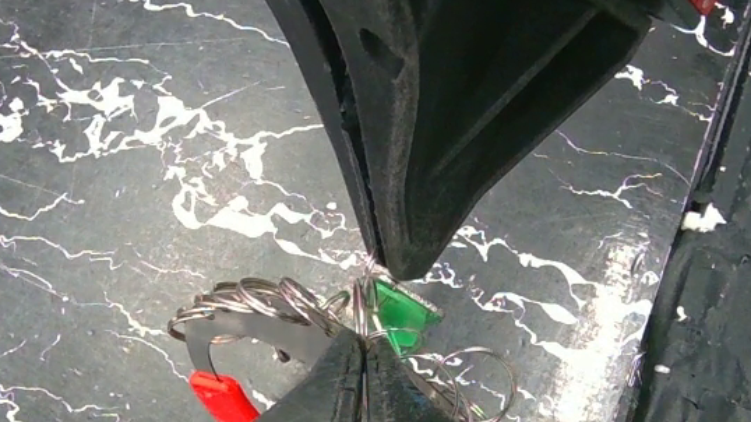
Which way would you flick the small green tag seen at <406, 313>, right or left from the camera's view, to widen its gap to the red tag seen at <229, 407>? -> right
Once the image is turned upside down by a half-turn rotation, is the small green tag seen at <406, 313> on the left or right of the red tag seen at <229, 407>? -> left
